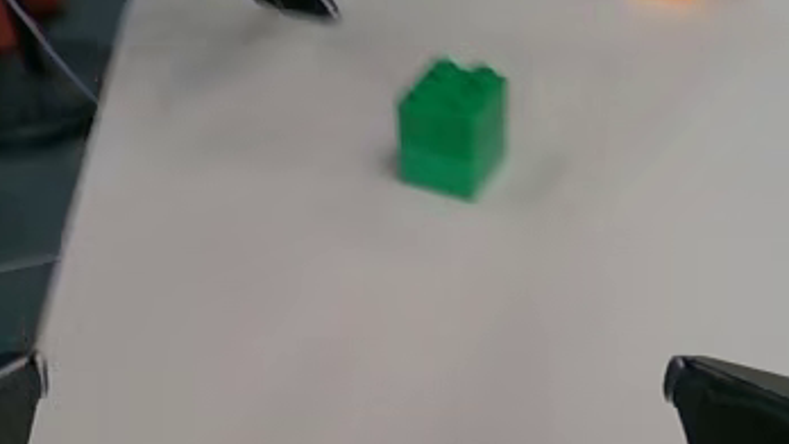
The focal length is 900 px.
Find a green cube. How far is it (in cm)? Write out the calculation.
Pixel: (454, 112)
Endpoints: (452, 62), (452, 193)
Apparent size = 193 - 62 = 131 px
Real size: about 4.8 cm
Distance from the camera = focal length * real size / apparent size = 900 * 4.8 / 131 = 33.0 cm
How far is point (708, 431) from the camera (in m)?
0.093
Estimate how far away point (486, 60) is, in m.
0.401
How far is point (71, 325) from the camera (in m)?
0.312
